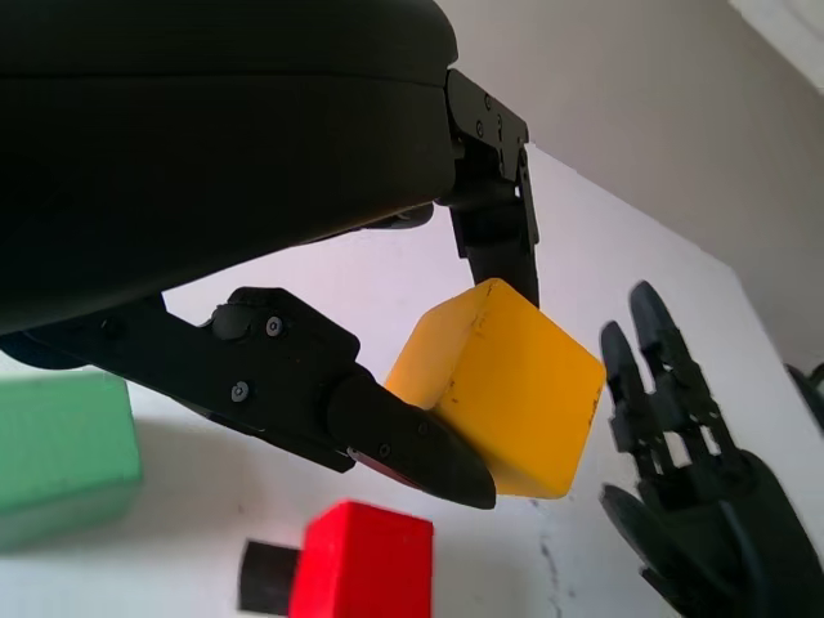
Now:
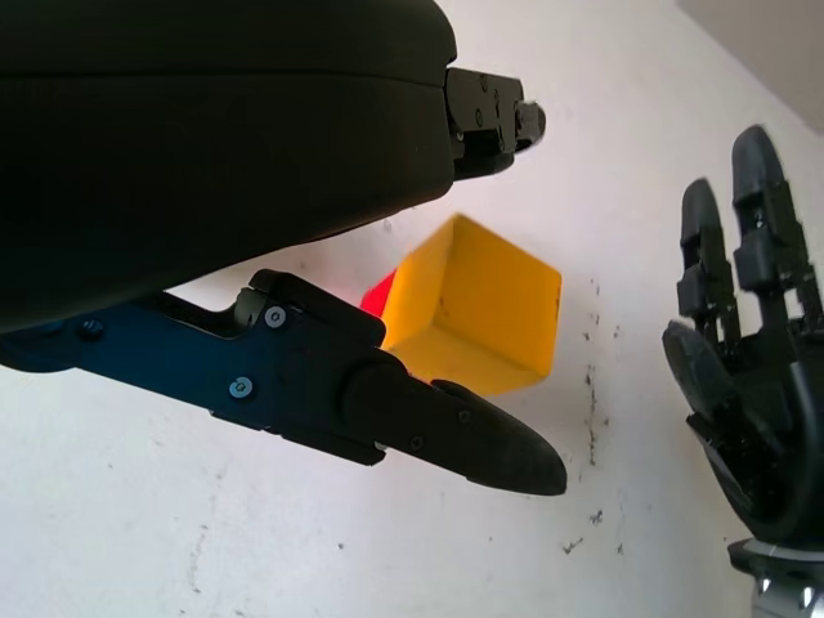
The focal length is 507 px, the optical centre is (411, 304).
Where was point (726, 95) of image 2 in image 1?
[605, 210]
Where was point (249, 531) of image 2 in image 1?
out of view
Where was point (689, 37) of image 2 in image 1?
[562, 167]
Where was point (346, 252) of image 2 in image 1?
[280, 461]
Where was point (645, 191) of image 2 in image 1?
[557, 316]
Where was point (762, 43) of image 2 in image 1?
[622, 164]
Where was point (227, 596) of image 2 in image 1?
out of view
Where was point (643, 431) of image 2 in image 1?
[610, 568]
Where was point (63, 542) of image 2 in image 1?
out of view
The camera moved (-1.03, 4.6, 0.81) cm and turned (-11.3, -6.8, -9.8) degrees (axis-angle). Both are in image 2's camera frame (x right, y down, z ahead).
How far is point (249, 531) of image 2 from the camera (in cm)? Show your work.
Same point in image 1: out of view, so can't triangulate
Depth ≈ 21.5 cm
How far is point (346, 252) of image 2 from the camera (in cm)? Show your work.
Same point in image 1: (280, 461)
Lens distortion: small
With the camera's turn undone = (280, 461) rotated by (11.3, 6.8, 9.8) degrees = (331, 337)
Shift in y = 337 − 252 = 85 px
Pixels from centre = 337 − 304 = 33 px
Depth = (focal length × move down − pixels from centre × move ahead) / shift = (507 × 4.6 − 33 × 0.81) / 85 = (2332.2 − 26.73) / 85 = 2305.47 / 85 = 27.1 cm
